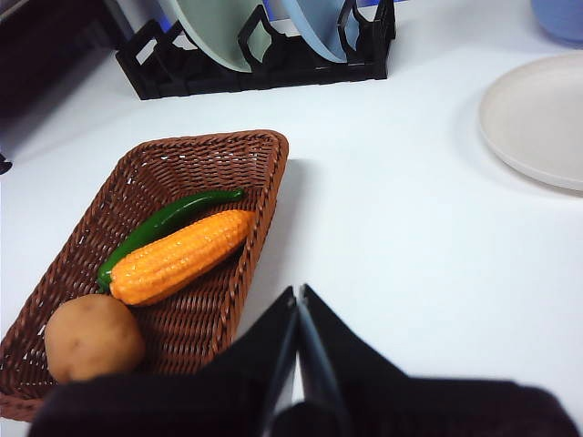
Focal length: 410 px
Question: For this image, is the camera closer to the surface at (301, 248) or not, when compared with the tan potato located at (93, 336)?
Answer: no

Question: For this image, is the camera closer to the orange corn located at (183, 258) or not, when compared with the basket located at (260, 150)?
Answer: yes

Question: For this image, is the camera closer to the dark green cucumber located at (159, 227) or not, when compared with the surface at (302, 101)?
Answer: yes

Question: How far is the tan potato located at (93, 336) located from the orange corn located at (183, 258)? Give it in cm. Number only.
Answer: 9

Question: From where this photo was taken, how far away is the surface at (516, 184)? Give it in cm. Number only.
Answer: 38

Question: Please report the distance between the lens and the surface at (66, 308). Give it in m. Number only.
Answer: 0.33

